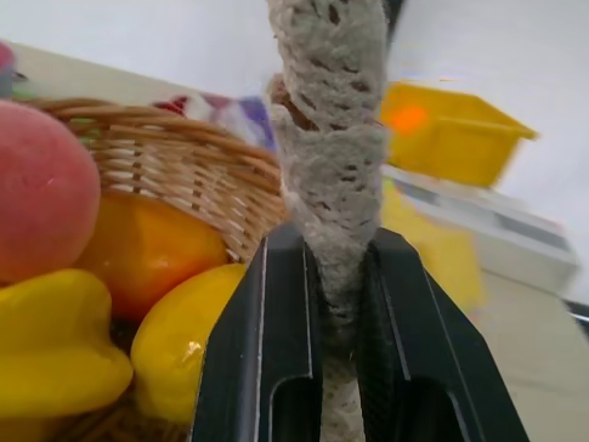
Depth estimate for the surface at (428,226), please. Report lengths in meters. 0.351 meters
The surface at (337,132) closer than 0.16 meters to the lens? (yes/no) yes
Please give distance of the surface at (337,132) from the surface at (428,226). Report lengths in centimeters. 29.7 centimeters
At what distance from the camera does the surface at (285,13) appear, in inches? 2.5 inches
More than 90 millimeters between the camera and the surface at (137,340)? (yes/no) yes
